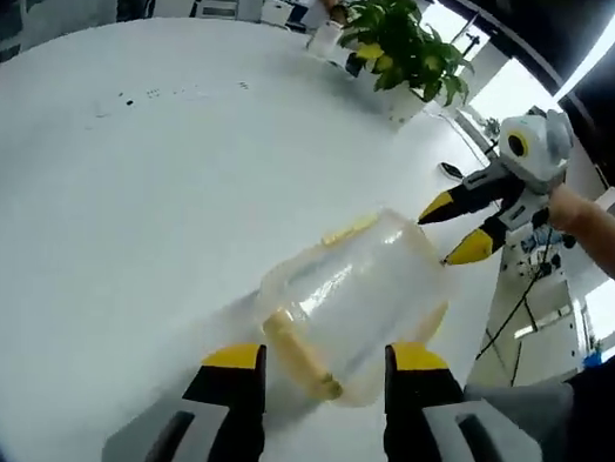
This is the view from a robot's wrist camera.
**Question:** Camera-to-pixel (420, 142) range (inches)? Round it.
**Answer:** Pixel (420, 142) has a depth from the camera of 25 inches.

**Question:** Depth estimate for the white tabletop at (132, 199), please. (Unit: inches) Round it.
**Answer:** Along the camera's viewing axis, the white tabletop at (132, 199) is 8 inches out.

**Question:** The potted plant at (407, 46): more than 10 inches from the lens or not?
**Answer:** yes

**Question:** Estimate the distance that separates the white tabletop at (132, 199) and the yellow latch at (299, 354). (Unit: inches) Round it.
**Answer:** As the crow flies, the white tabletop at (132, 199) to the yellow latch at (299, 354) is 8 inches.

**Question:** How much distance separates the camera from pixel (516, 349) (inches)? Round it.
**Answer:** The range from the camera to pixel (516, 349) is 71 inches.

**Question:** What's the z-distance of the yellow latch at (299, 354) from the camera (inches)? Round it.
**Answer:** The distance between the camera and the yellow latch at (299, 354) comes out to 5 inches.

**Question:** Need to know the nearer one: pixel (248, 207) or pixel (265, 26).
**Answer:** Looking at pixel (248, 207) and pixel (265, 26), what sits nearer the lens is pixel (248, 207).

**Question:** Which is closer to where the photo was taken from, pixel (411, 99) or pixel (225, 80)?
**Answer:** Of pixel (411, 99) and pixel (225, 80), the shallower in depth is pixel (225, 80).

